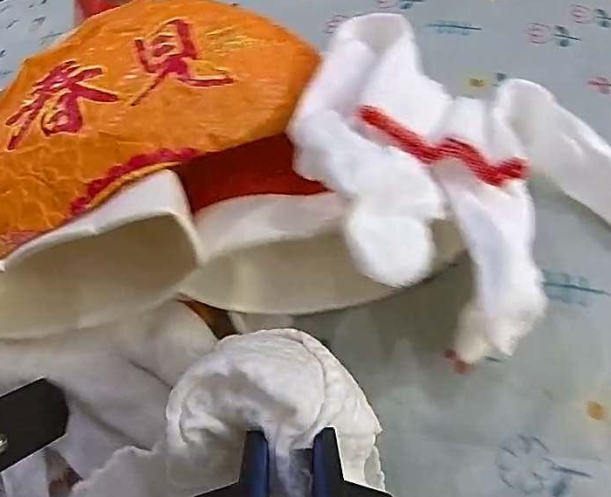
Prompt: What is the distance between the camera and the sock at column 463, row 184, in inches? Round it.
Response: about 6 inches

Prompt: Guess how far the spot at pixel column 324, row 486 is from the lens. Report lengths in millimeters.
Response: about 93 millimeters

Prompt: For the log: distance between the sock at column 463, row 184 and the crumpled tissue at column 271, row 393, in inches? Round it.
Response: about 3 inches

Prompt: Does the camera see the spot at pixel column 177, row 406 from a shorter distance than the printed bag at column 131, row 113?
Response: yep

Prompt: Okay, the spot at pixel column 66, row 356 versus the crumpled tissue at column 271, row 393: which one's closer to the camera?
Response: the crumpled tissue at column 271, row 393

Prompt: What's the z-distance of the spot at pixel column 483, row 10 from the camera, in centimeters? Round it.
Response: about 24 centimeters

